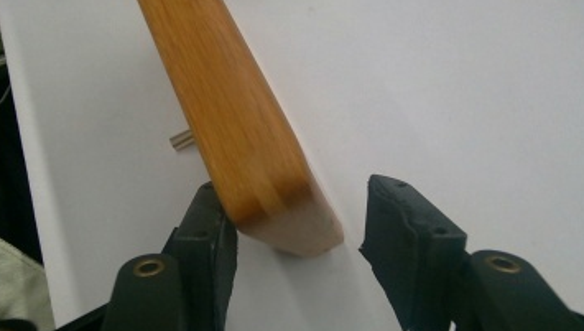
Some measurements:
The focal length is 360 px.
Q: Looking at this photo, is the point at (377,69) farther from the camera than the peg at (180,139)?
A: yes
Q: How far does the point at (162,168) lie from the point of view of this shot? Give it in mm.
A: ~193 mm
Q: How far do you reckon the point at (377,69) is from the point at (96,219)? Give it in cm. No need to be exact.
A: ~21 cm
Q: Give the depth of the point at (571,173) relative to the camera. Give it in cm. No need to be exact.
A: ~26 cm
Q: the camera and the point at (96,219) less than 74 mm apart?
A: no
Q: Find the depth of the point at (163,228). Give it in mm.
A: ~179 mm
